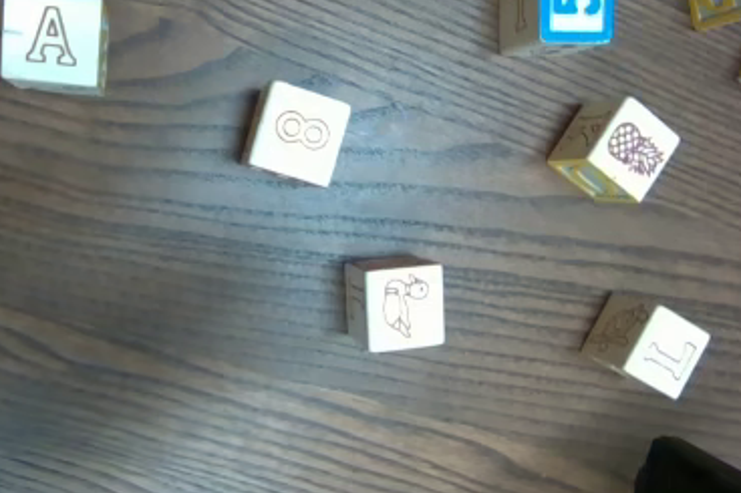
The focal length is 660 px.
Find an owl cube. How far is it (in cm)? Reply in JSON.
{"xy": [617, 147], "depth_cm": 25.0}
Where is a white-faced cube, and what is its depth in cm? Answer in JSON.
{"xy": [57, 21], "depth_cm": 20.9}
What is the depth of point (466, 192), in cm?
27.2
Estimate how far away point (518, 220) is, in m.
0.28
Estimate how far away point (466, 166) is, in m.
0.27
